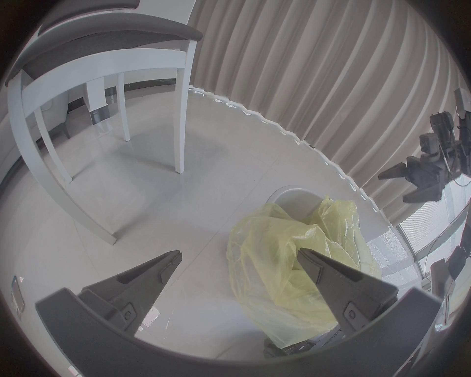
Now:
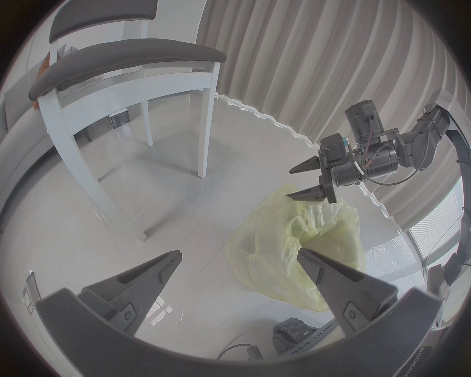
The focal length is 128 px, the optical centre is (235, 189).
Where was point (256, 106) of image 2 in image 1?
[243, 102]
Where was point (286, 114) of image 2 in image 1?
[274, 111]
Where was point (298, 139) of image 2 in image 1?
[285, 136]
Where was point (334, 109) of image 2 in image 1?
[322, 105]
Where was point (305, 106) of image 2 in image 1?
[292, 102]
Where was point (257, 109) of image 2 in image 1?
[245, 105]
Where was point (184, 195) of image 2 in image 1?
[159, 193]
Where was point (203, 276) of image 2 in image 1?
[179, 284]
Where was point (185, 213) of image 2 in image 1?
[159, 213]
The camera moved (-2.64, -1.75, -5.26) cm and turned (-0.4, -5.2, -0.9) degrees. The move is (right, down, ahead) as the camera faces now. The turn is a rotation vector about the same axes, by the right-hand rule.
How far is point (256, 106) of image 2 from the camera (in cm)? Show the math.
In image 1: (243, 102)
Lens distortion: too large to triangulate
Depth by eye ≈ 128.2 cm
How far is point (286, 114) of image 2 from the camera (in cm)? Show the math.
In image 1: (274, 111)
Lens distortion: too large to triangulate
Depth by eye ≈ 112.4 cm
